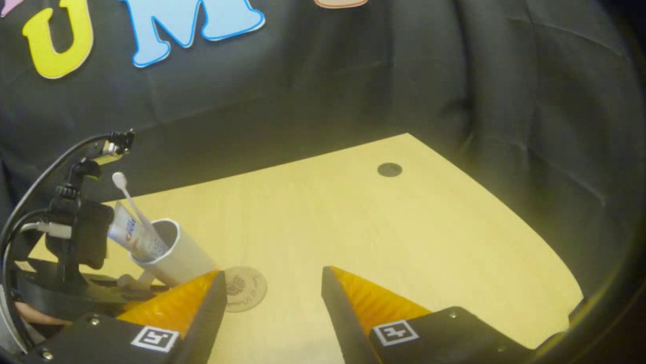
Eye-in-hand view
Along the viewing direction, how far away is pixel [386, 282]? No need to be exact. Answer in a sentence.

That's 0.34 meters.

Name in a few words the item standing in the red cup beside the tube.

A toothbrush, but the cup is white.

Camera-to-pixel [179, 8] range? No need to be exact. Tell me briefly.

Looks like 0.41 meters.

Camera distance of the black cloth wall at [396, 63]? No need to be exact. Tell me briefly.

About 0.62 meters.

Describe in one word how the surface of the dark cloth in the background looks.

Wrinkled

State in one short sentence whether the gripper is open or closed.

The gripper is open.

